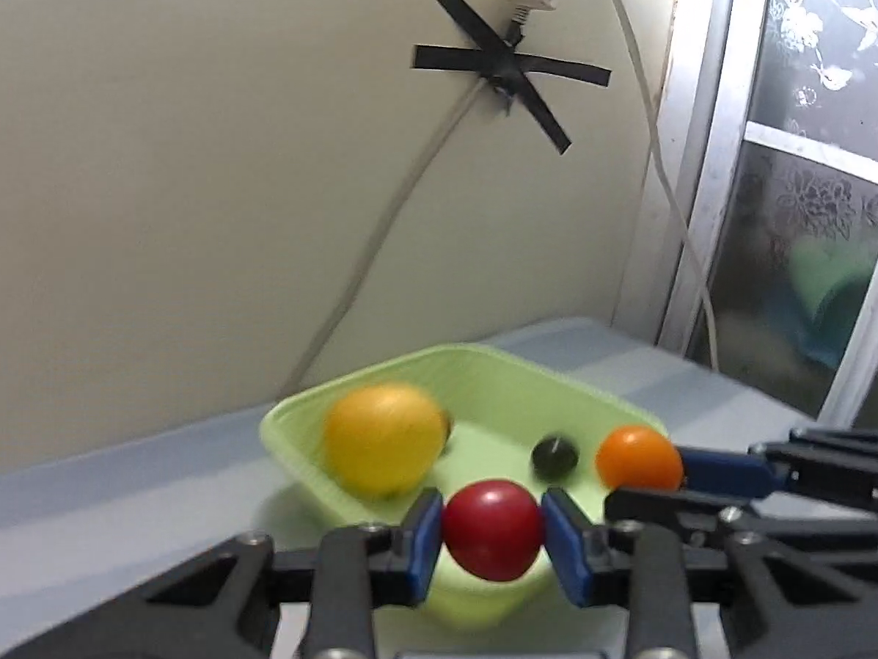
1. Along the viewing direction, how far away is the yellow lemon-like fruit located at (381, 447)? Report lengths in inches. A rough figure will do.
11 in
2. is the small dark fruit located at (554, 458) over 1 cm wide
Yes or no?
Yes
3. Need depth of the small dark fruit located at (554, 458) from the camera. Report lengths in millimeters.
318 mm
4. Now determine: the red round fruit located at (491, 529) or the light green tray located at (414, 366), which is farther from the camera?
The light green tray
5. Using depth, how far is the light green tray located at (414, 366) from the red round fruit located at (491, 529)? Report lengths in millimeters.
229 mm
